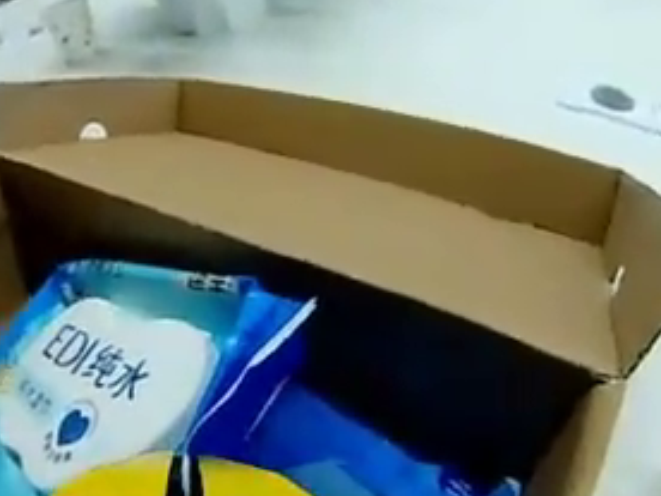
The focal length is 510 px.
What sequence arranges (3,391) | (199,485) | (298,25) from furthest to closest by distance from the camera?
(298,25) > (3,391) > (199,485)

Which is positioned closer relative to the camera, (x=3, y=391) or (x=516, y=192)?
(x=3, y=391)

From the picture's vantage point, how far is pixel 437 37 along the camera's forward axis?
471 mm

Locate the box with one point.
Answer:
(350,214)

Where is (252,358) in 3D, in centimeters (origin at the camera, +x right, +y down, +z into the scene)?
(-1.9, 2.9, 12.9)

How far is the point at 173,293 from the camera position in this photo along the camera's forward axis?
0.165m

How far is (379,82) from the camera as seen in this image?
411 millimetres

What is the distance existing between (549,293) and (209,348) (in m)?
0.108

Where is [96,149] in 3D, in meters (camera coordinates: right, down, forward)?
(-0.128, -0.055, 0.256)

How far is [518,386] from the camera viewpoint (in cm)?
12.2

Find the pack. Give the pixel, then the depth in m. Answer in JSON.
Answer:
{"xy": [106, 382], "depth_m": 0.149}

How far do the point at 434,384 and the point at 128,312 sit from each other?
0.110 m

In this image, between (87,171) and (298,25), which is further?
(298,25)

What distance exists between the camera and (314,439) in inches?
5.87

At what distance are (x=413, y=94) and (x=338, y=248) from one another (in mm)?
267

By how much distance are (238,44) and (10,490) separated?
0.496m

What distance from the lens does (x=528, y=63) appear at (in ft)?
1.357

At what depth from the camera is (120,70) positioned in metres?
0.516

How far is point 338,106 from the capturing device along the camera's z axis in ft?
0.944
